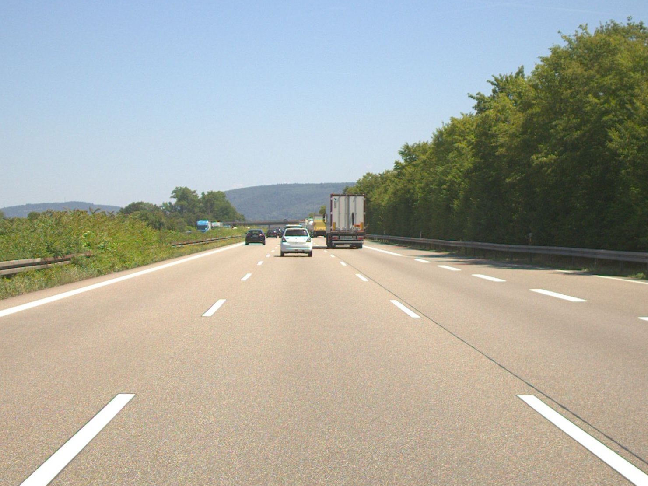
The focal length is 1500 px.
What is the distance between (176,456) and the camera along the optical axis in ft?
32.9

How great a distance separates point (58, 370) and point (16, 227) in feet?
86.8

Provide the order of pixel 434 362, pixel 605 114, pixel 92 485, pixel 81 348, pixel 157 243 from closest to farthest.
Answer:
pixel 92 485, pixel 434 362, pixel 81 348, pixel 605 114, pixel 157 243

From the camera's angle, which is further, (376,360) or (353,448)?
(376,360)

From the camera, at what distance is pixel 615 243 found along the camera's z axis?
5843 cm

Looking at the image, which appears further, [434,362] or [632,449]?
[434,362]

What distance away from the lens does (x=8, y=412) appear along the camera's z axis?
12.2 metres

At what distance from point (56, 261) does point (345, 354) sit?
22.8 meters

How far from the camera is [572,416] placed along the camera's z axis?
40.4 ft

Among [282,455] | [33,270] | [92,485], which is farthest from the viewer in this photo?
[33,270]

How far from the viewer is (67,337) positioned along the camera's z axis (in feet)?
67.3

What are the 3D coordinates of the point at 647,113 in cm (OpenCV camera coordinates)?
(1102, -437, 5111)

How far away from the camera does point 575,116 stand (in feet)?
206

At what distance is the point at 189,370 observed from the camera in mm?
16043

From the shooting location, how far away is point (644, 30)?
5703 centimetres

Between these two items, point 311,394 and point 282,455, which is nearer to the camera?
point 282,455

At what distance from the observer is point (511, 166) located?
262 ft

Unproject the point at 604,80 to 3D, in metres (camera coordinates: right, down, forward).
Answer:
(10.59, -6.10, 56.59)

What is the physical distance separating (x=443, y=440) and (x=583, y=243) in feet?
171

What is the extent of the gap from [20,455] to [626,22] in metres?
54.6

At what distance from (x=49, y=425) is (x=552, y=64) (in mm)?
59481

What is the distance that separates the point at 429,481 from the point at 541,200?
67.7m

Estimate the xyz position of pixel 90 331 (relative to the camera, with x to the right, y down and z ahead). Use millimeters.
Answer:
(-3381, 1283, 21729)
